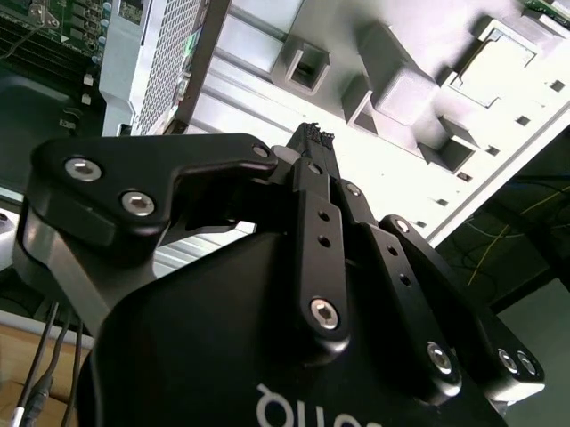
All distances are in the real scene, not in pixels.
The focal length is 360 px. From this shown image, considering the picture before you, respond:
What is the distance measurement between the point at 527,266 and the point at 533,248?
4.55 inches

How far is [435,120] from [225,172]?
12.42 inches

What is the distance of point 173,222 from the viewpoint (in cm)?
9.9

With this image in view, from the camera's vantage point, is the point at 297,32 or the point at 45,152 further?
the point at 297,32

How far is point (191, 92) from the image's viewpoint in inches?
13.23

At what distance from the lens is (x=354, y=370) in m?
0.072

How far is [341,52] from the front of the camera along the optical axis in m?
0.321

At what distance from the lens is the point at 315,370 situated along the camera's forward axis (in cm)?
6.7

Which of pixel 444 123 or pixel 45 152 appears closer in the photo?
pixel 45 152

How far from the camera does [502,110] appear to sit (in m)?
0.351

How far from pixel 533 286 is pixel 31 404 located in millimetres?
1925

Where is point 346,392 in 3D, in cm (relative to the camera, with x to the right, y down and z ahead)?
(1.2, 3.4, 6.7)

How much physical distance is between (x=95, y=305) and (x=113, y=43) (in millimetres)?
149

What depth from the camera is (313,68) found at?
0.319 metres

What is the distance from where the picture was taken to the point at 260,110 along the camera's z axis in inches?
14.38

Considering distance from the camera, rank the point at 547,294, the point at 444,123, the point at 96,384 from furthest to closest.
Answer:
1. the point at 547,294
2. the point at 444,123
3. the point at 96,384

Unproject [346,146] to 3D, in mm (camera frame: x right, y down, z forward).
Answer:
(69, -72, 386)

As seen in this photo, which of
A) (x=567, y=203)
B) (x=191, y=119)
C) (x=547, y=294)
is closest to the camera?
(x=191, y=119)

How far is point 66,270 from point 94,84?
0.311 meters

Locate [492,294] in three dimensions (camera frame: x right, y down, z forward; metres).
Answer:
(1.043, 0.407, 1.738)

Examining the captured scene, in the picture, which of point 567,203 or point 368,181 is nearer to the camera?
point 368,181

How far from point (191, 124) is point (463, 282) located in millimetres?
327

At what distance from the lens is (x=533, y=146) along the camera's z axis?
0.374m
